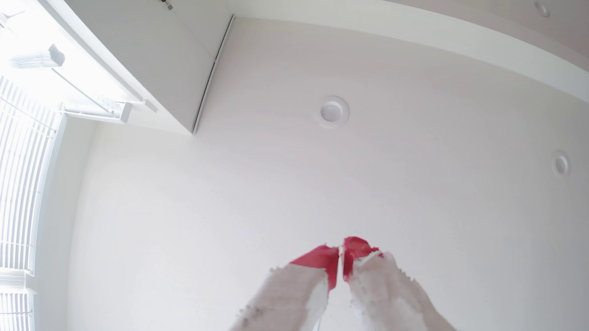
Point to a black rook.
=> The camera can't see the black rook from here.
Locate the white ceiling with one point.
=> (x=383, y=174)
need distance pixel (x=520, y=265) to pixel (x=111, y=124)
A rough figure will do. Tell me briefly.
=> About 150 cm, straight-line.
